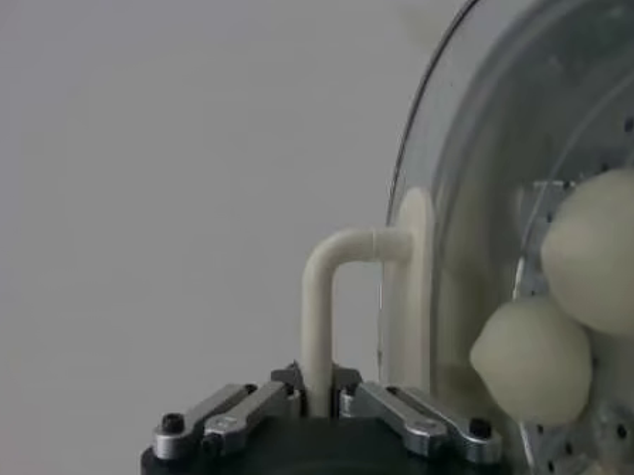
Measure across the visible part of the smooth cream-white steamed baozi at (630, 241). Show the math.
Physical size ~ 7.6 cm
Edge pixels: (630, 168), (630, 338)
Size in the image = 338 - 168 = 170 px
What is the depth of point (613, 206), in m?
0.20
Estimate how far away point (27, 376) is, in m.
0.53
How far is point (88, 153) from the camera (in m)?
0.55
